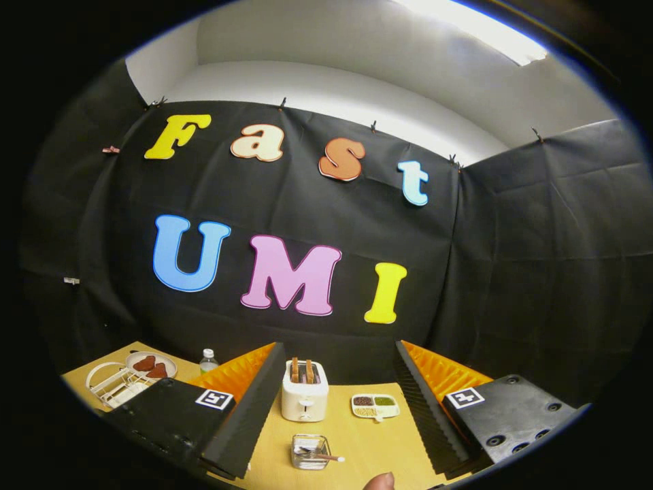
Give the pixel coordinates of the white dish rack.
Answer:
(117, 383)

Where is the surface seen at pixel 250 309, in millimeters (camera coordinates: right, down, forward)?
(-280, 267, 750)

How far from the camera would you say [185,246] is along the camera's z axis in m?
0.725

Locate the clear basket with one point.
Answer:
[310,452]

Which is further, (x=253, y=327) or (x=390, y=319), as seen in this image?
(x=390, y=319)

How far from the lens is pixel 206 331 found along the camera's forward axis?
692 millimetres

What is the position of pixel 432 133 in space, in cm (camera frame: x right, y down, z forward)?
(76.8, -97.3, 134.0)

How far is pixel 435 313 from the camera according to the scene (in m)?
0.956

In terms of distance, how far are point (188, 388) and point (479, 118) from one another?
2.653m

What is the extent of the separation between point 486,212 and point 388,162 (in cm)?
59.3

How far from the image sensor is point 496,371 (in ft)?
1.802

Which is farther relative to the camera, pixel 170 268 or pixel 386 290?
pixel 386 290

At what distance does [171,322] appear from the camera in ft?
2.172

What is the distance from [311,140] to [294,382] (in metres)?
1.063

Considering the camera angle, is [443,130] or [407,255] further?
[443,130]

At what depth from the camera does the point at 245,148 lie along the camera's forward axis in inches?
33.71

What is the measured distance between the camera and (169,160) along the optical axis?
0.751 m

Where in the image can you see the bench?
(371,448)

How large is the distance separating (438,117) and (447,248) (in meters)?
1.387

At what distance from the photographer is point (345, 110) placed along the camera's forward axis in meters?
1.172
